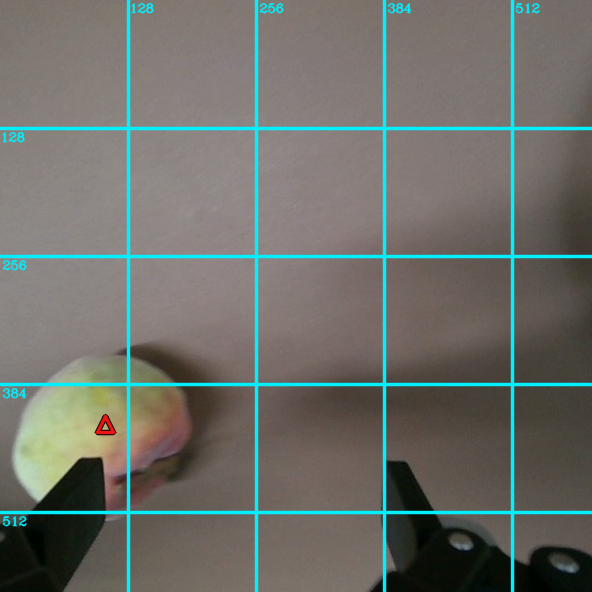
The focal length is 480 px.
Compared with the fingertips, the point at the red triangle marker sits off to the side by 2.4 in left.
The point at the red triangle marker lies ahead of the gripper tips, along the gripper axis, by 1.5 in.
